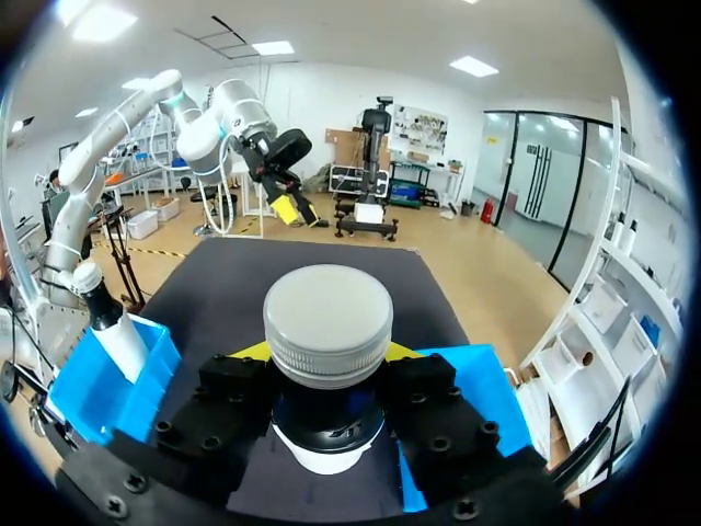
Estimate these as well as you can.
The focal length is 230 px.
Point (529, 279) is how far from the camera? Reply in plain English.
Point (529, 279) appears at a camera distance of 2.07 m.
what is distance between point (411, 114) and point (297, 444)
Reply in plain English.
Point (411, 114) and point (297, 444) are 4.58 m apart.
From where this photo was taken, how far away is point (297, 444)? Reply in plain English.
The distance from the camera to point (297, 444) is 0.08 m.
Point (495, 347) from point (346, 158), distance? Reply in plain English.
Between point (495, 347) and point (346, 158), the distance is 3.48 m.
